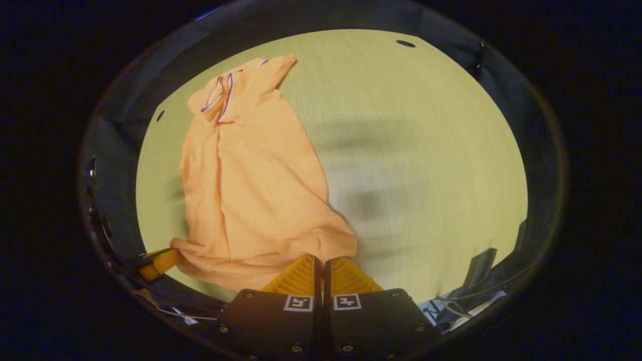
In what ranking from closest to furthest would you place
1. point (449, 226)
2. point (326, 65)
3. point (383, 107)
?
point (449, 226)
point (383, 107)
point (326, 65)

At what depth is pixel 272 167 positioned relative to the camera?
0.181 metres

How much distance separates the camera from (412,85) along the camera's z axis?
0.182 m

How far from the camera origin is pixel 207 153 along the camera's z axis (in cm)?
19.6

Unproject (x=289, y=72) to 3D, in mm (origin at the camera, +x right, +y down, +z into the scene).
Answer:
(-59, -236, 225)

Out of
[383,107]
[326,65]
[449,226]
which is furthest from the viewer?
[326,65]

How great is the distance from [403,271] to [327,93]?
0.949ft

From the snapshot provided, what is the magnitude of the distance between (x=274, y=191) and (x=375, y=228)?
0.121m

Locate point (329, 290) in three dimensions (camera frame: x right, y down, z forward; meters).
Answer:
(0.005, 0.075, 0.081)

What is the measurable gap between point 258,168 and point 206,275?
221 mm

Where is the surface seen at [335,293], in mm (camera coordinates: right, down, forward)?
(9, 74, 76)

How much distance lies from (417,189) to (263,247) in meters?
0.194

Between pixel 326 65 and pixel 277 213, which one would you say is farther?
pixel 326 65

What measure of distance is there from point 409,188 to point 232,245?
9.15 inches

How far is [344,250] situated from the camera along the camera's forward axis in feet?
0.471

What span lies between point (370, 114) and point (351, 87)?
63mm

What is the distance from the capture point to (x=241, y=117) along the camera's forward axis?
0.659 feet

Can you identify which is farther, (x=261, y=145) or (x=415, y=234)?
(x=261, y=145)

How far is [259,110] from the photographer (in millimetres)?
199

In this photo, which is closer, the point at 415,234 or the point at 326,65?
the point at 415,234

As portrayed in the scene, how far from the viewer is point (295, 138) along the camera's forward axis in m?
0.188

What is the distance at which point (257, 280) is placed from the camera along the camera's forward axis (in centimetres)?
16.1

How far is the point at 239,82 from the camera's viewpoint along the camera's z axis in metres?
0.225
